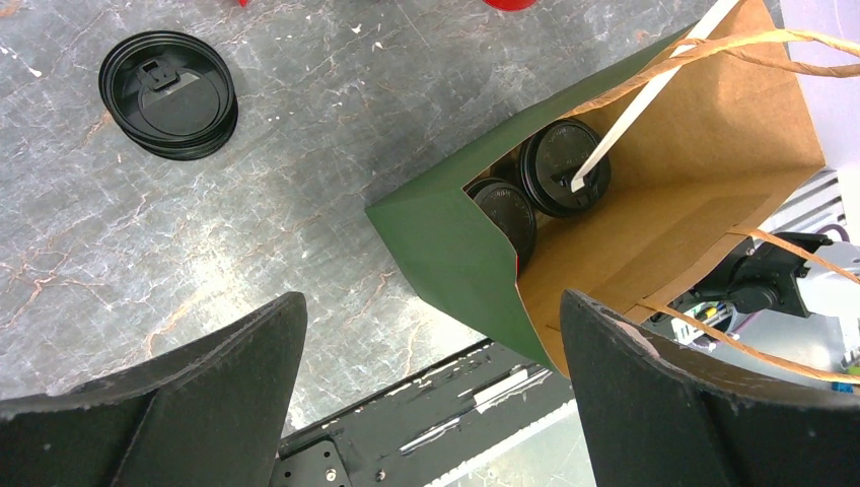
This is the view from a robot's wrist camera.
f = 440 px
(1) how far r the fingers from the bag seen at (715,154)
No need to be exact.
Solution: 27 cm
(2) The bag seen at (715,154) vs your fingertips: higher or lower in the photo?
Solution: Higher
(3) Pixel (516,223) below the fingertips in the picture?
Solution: No
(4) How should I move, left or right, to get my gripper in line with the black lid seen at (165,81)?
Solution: Left
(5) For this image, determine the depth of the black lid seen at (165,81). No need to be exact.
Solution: 35 cm
